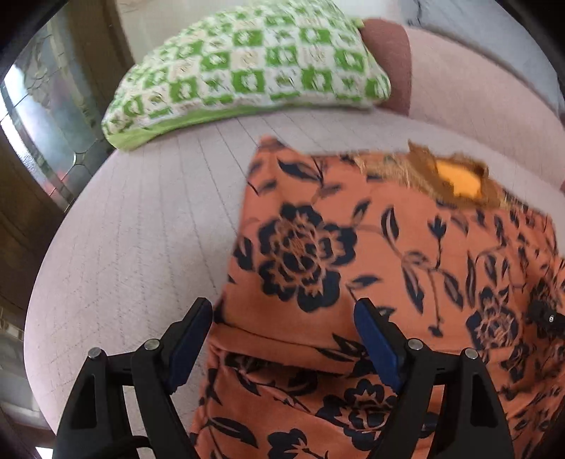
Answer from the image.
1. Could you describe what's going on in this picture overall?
Black gripper fingers reach in from the bottom of the view towards a patterned cloth spread over a pale seat. A cushion rests against the back of the seat, and part of a patterned glass panel shows at the left.
2. Give me the direct distance from the pale quilted sofa seat at <141, 230> to the point at <419, 225>. Report lengths in mm.
284 mm
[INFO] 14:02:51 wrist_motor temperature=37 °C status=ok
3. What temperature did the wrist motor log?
The wrist motor logged a temperature of 37 °C.
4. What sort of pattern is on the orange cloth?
It has a dark floral pattern of large blossoms and leafy stems.
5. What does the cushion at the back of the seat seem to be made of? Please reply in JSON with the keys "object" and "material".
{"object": "cushion", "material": "fabric"}
